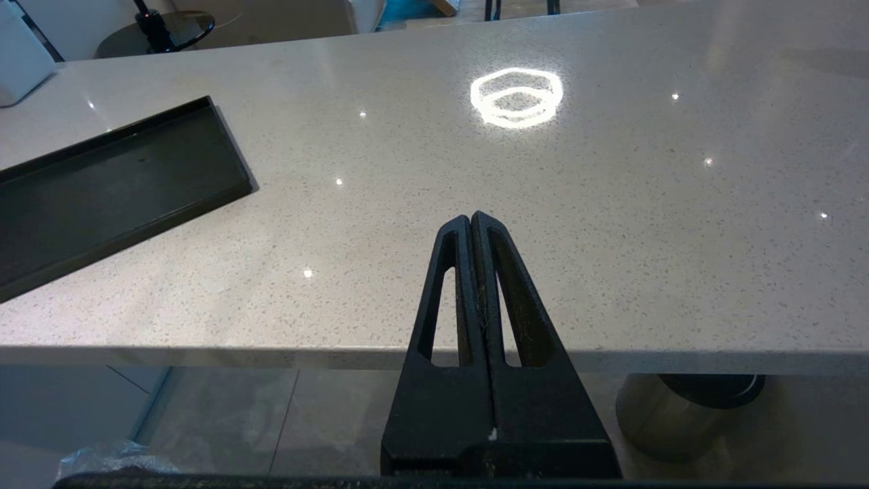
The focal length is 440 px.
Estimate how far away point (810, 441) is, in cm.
81.6
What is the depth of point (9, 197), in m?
0.517
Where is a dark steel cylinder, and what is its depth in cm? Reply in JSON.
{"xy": [679, 408], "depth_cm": 82.0}
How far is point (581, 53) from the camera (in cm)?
59.0
